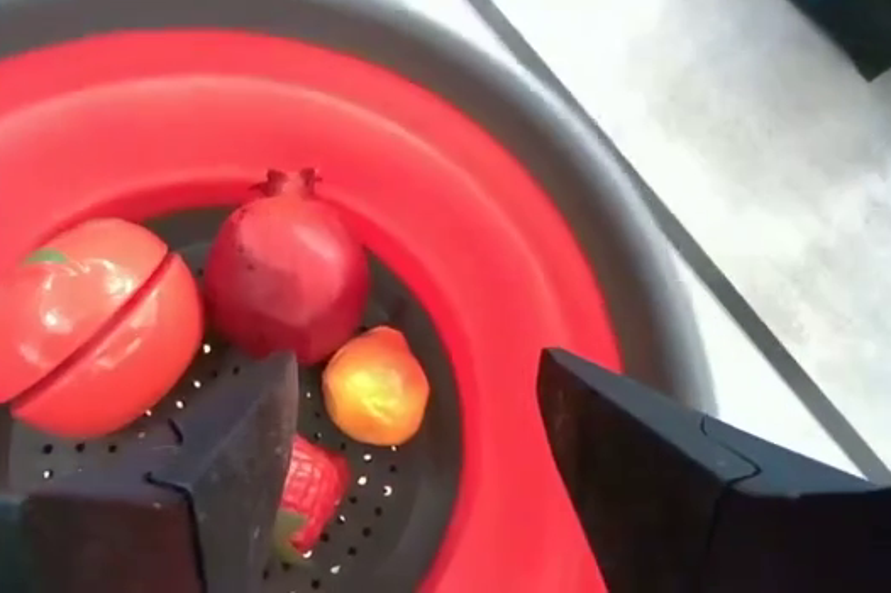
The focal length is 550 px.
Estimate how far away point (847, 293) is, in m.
1.484
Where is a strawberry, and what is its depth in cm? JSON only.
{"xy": [305, 488], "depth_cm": 14.0}
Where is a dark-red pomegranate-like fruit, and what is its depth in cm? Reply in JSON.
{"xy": [283, 275], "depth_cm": 14.1}
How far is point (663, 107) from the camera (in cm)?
158.9
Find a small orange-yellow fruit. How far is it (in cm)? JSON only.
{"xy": [376, 387], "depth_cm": 14.8}
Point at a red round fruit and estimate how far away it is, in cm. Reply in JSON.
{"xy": [77, 329], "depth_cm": 12.3}
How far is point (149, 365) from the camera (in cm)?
13.3
